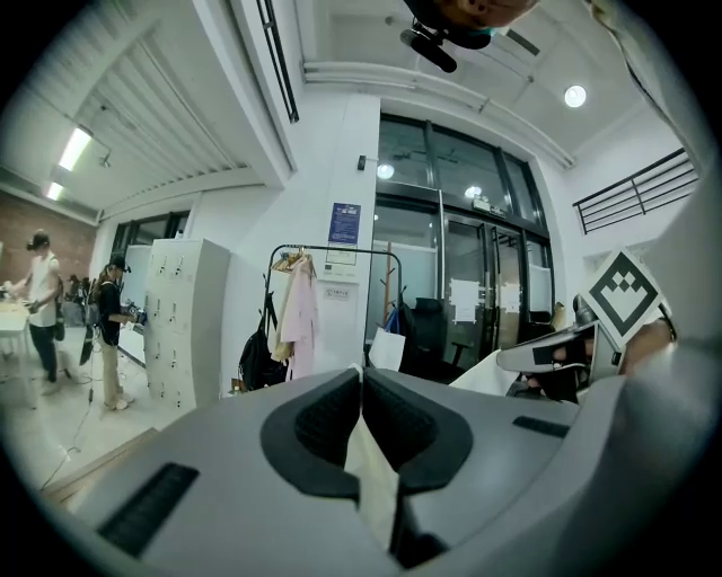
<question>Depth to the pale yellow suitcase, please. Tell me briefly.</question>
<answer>There isn't a pale yellow suitcase in this view.</answer>
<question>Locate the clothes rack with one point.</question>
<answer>(300, 316)</answer>
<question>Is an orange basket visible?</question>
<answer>no</answer>
